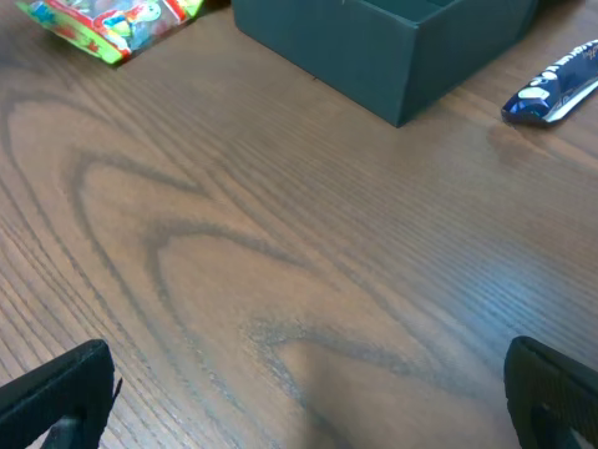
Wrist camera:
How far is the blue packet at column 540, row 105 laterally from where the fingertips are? 165 millimeters right to line up with the blue packet at column 540, row 105.
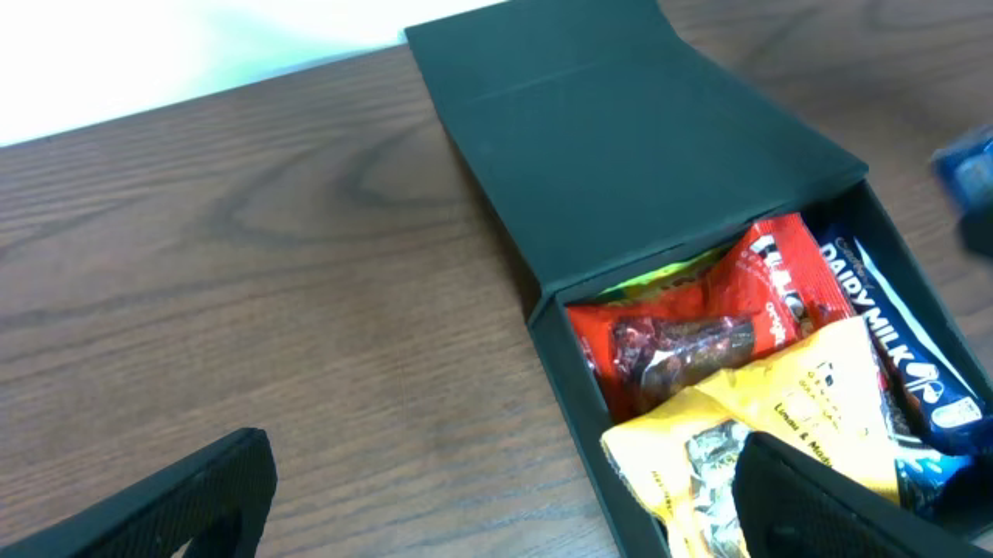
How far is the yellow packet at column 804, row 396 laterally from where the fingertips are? 151 millimeters right to line up with the yellow packet at column 804, row 396.
